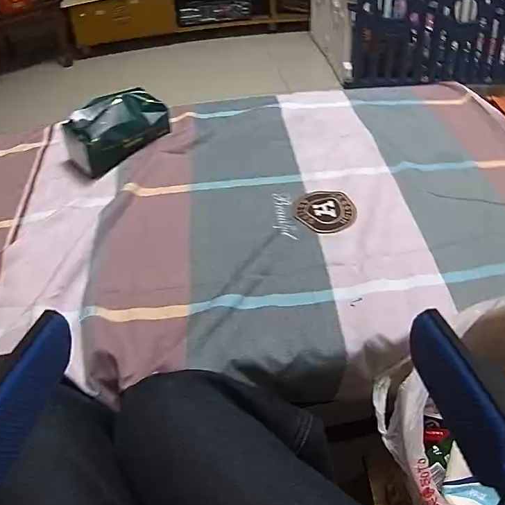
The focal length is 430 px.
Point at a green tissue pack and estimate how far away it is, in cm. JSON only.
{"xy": [118, 123], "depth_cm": 63.3}
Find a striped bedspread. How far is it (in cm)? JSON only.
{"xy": [177, 261], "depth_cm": 49.1}
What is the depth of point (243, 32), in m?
2.550
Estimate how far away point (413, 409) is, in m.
0.317
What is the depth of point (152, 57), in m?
2.337
